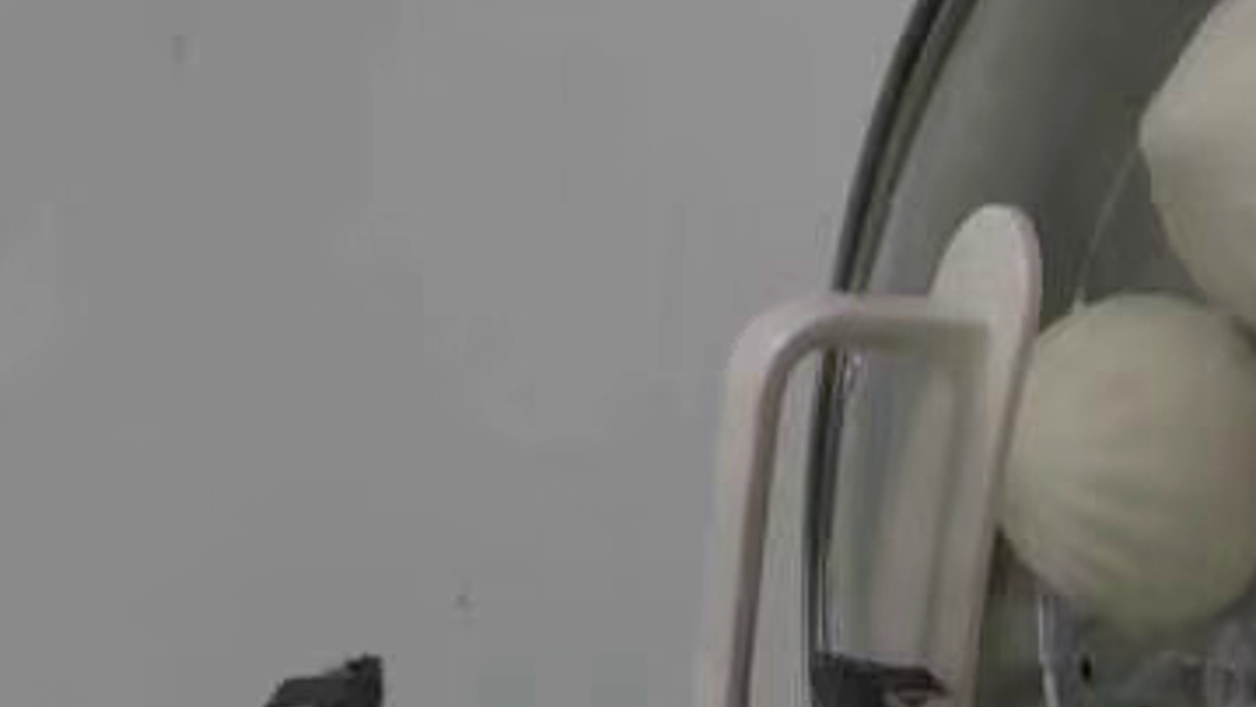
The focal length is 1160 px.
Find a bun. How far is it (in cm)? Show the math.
Pixel: (1138, 456)
Opposite edges: (1110, 620), (1184, 303)
Apparent span = sqrt((1184 - 1110)^2 + (620 - 303)^2) = 326 px
Physical span: about 7.8 cm
Distance from the camera = focal length * physical span / apparent span = 1160 * 7.8 / 326 = 27.8 cm
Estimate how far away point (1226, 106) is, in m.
0.198
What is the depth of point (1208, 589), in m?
0.264
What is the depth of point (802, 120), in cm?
49.3
